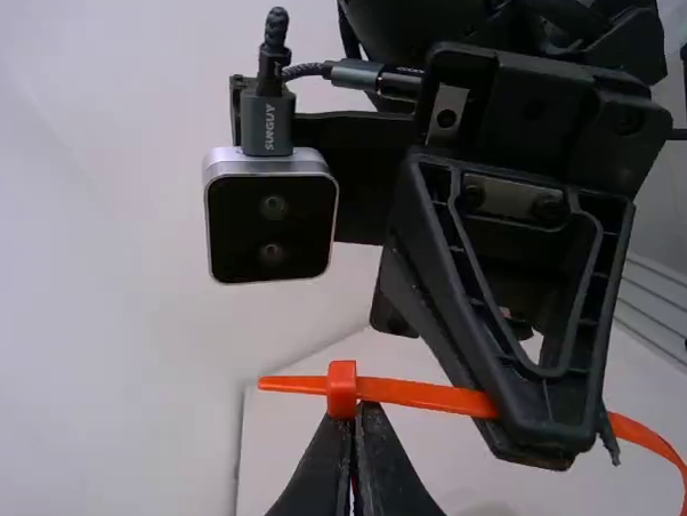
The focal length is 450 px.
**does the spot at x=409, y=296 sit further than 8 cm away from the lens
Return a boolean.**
True

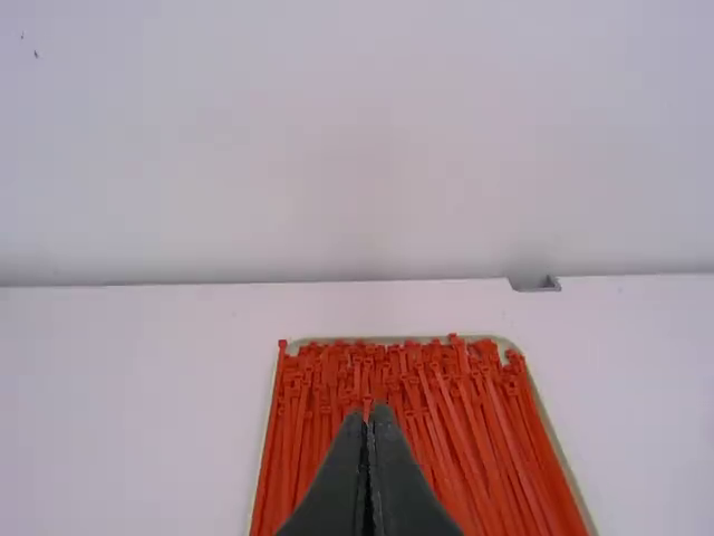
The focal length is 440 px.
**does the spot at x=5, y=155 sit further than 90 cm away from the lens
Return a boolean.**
False

